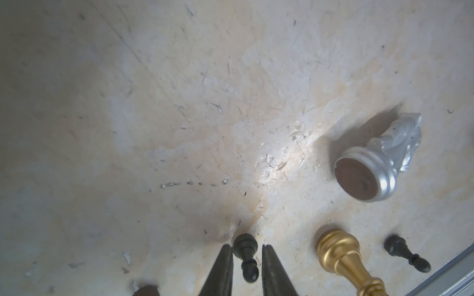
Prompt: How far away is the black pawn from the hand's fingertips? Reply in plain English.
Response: I'd put it at 0.005 m.

